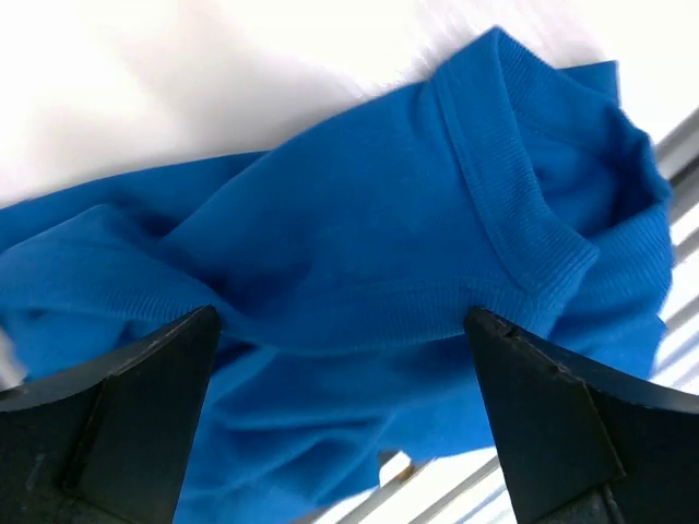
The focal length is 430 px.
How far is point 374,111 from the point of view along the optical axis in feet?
0.52

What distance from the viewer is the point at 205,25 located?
0.17 metres

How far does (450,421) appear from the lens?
192 mm

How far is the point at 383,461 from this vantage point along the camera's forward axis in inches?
8.98

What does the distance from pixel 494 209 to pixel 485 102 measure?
38mm

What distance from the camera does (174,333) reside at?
11.7 centimetres

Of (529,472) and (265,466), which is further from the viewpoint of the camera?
(265,466)

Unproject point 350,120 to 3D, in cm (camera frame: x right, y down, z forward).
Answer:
(0.0, -5.4, 15.7)

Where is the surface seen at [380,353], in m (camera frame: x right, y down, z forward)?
(0.011, 0.033, 0.162)

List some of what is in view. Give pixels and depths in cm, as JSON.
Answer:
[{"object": "shirt", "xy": [360, 273], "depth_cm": 15.3}]

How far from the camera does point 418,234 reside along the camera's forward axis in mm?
153

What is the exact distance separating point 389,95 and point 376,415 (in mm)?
124

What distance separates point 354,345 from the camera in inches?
5.83

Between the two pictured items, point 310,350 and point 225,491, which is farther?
point 225,491

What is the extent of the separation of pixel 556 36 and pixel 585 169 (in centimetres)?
6.0

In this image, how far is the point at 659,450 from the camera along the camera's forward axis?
61 mm

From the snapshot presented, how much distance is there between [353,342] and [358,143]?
7.2 cm

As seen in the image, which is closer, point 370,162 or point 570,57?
point 370,162
